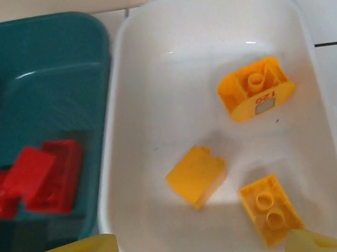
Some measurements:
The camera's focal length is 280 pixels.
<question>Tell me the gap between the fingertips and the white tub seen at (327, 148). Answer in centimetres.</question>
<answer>14.1</answer>
